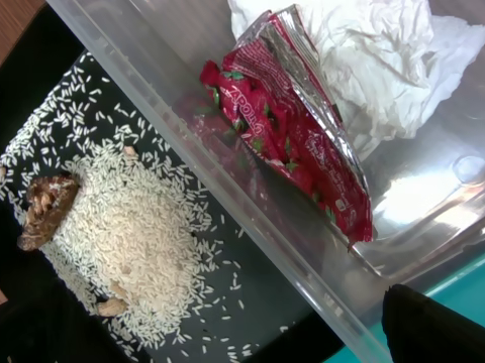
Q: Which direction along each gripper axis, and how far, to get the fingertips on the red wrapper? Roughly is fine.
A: 2 cm to the right / 4 cm up / 11 cm forward.
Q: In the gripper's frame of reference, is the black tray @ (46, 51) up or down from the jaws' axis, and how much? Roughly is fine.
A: 5 cm up.
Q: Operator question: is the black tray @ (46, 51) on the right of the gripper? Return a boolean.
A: False
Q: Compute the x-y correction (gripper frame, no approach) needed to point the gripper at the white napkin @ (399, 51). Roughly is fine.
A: 9 cm to the right / 6 cm up.
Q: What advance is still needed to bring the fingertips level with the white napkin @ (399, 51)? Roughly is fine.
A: 10 cm.
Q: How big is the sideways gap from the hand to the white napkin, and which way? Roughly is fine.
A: 9 cm to the right.
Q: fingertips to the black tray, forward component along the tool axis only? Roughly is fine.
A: 17 cm.
